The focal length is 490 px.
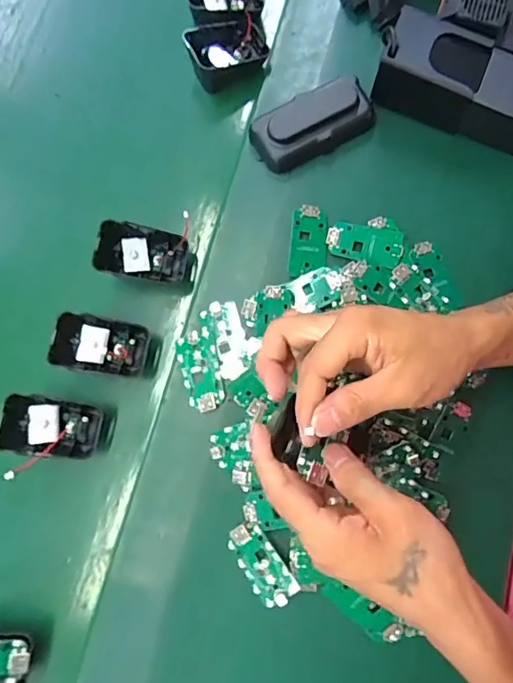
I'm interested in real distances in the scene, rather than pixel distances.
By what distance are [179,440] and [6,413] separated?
126 mm

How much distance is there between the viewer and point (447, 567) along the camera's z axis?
0.259 m

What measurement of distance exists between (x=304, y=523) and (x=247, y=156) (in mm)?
308

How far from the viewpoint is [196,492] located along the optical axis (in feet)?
1.303

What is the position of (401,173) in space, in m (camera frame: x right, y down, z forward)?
(0.135, -0.155, 0.424)

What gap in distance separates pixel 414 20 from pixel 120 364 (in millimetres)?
365

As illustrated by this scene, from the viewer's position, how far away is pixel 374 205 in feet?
1.407

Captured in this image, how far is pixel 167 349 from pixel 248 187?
15.6 cm

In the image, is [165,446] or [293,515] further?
[165,446]

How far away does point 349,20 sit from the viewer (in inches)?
17.26

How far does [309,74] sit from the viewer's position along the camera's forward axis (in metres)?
0.436

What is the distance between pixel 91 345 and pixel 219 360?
101 millimetres

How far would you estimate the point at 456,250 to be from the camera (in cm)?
42.9

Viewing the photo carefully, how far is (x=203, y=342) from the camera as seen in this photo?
0.410m

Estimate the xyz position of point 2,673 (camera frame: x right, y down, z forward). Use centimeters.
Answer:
(-17.4, 23.2, 39.1)

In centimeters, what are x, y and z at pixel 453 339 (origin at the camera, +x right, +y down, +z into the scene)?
(12.1, -0.2, 28.5)

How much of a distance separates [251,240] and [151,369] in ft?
0.462

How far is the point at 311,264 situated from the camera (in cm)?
41.1

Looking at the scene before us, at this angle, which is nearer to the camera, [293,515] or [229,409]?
[293,515]

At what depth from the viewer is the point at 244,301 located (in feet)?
1.341
